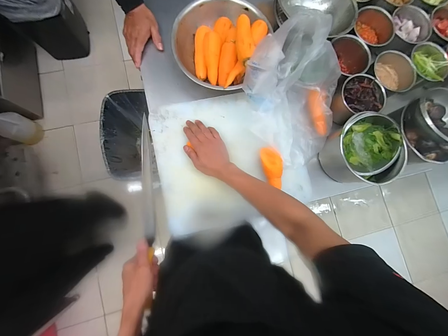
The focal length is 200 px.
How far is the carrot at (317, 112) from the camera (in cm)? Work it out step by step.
Endpoints: (314, 89), (320, 135)
Actual size ≈ 12.8 cm
Size in pixels = √((320 - 314)² + (135 - 89)²) = 46 px
Depth = focal length × actual size / size in pixels = 200 × 12.8 / 46 = 55.7 cm
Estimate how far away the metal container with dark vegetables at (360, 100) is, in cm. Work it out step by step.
Endpoints: (331, 109), (385, 89)
Actual size ≈ 16.2 cm
Size in pixels = √((385 - 331)² + (109 - 89)²) = 58 px
Depth = focal length × actual size / size in pixels = 200 × 16.2 / 58 = 55.9 cm
